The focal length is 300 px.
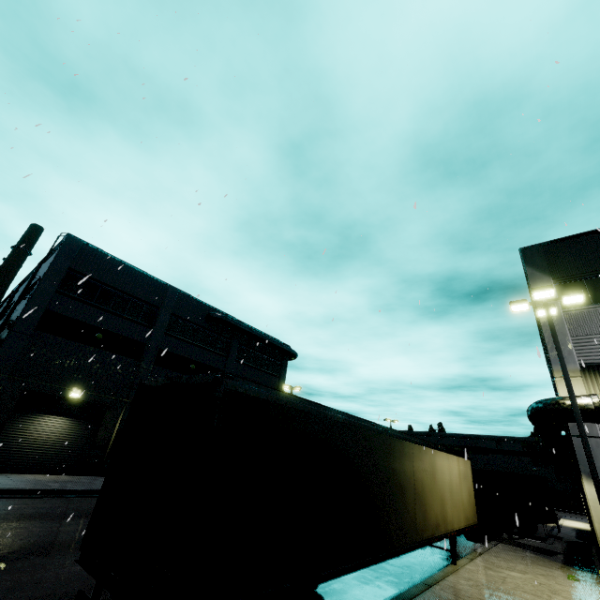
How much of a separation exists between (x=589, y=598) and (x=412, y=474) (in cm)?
677

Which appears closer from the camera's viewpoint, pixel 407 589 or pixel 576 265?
pixel 407 589

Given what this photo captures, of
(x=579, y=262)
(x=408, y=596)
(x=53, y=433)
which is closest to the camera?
(x=408, y=596)

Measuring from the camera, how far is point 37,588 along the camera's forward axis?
6.26 metres

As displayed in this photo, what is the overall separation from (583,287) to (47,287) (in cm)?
3144

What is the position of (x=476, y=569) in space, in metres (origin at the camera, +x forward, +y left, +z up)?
(10.60, -6.24, -9.52)

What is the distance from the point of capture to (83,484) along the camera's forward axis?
16.7 metres

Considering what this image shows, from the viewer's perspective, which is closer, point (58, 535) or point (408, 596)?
point (408, 596)

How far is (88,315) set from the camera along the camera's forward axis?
21625 millimetres

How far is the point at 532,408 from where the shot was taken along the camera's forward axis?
13.8 meters

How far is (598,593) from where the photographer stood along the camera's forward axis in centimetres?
972

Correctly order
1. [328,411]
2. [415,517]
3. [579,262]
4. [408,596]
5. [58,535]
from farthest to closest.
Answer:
[579,262], [58,535], [415,517], [408,596], [328,411]

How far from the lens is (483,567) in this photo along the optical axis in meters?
10.9

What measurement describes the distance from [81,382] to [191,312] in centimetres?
1011

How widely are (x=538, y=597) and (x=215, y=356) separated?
25.8 metres

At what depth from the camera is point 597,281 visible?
14.9 m

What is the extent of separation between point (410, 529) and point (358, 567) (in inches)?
115

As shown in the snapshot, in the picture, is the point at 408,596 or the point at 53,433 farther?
the point at 53,433

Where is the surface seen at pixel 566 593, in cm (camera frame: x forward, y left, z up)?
(932, -829, -913)

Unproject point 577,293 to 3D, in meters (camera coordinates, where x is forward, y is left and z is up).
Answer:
(11.85, -10.94, 0.24)

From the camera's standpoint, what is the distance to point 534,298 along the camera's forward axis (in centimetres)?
1241

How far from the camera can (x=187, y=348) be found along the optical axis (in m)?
27.2

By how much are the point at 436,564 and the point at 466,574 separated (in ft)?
6.38
